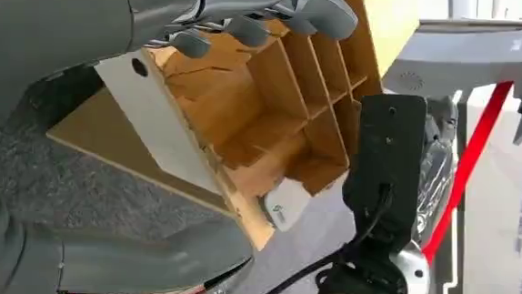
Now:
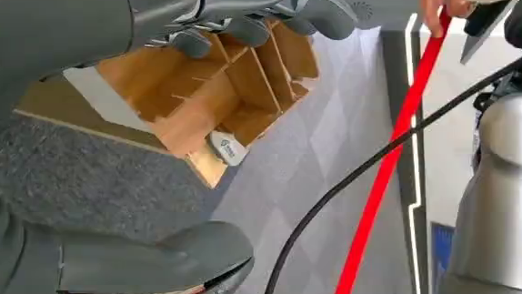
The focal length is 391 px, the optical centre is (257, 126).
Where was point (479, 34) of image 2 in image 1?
out of view
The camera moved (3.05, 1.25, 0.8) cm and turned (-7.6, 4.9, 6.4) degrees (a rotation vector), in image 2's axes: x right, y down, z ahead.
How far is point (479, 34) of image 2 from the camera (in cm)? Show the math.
Match in image 1: out of view, so can't triangulate
Depth by eye: about 114.8 cm
